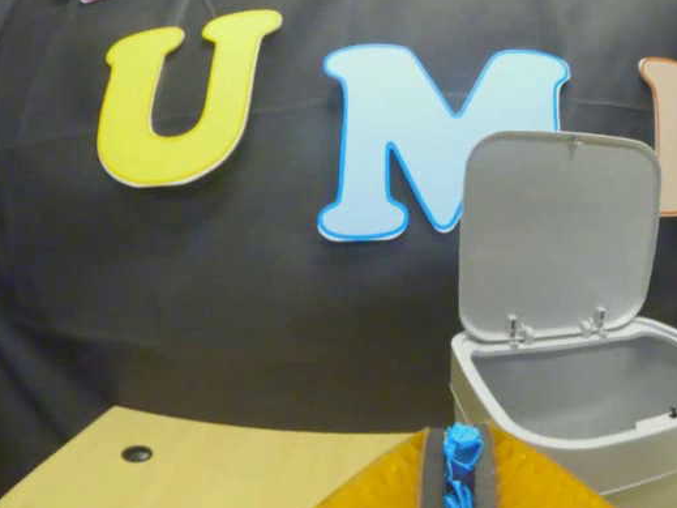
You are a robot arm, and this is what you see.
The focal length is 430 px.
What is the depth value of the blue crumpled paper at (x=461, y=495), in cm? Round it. The depth is 9 cm.
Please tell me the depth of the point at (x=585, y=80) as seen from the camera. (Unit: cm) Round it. I'd estimate 58 cm.
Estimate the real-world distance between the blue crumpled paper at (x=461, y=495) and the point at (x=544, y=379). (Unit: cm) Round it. I'd say 34 cm.
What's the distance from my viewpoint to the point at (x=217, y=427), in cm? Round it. Roughly 70 cm.
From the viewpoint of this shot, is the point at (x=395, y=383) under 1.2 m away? yep
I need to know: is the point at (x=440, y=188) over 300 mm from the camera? yep
